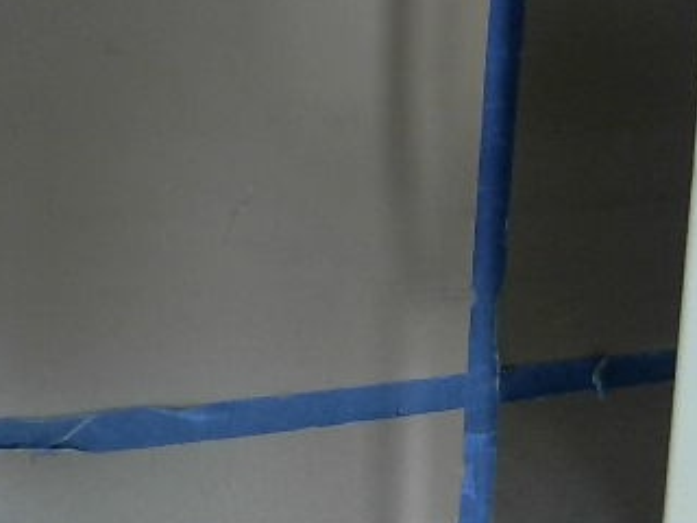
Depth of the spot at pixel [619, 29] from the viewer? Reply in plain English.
From the lens, the spot at pixel [619, 29] is about 272 millimetres away.
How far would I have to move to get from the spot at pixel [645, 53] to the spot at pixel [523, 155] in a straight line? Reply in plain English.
The spot at pixel [645, 53] and the spot at pixel [523, 155] sit about 45 millimetres from each other.
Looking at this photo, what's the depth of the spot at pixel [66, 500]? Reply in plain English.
The spot at pixel [66, 500] is at a depth of 247 millimetres.
